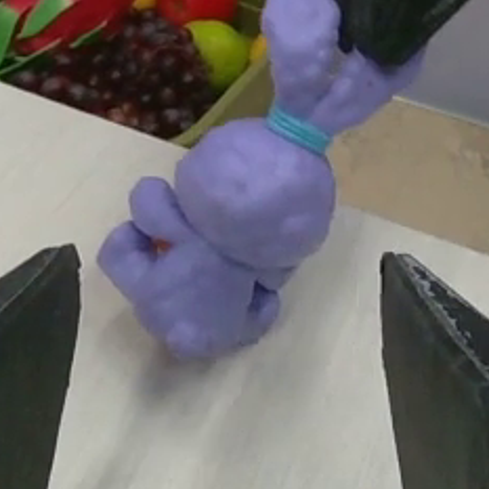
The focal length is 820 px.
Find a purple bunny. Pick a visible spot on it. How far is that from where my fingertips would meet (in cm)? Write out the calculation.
Where the fingertips would meet: at (226, 268), depth ≈ 14.8 cm
Purple bunny: at (208, 246), depth ≈ 17.8 cm
Forward = object depth − fingertip depth = 17.8 − 14.8 = 3.0 cm
Right of the fingertips ≈ -0.5 cm
Down from the fingertips ≈ 0.0 cm
Straight-line distance = √(forward² + right² + down²) = √(3.0² + (-0.5)² + 0.0²) = 3.0 cm
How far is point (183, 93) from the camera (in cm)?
69.7
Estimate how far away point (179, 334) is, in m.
0.182
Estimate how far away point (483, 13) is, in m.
0.825
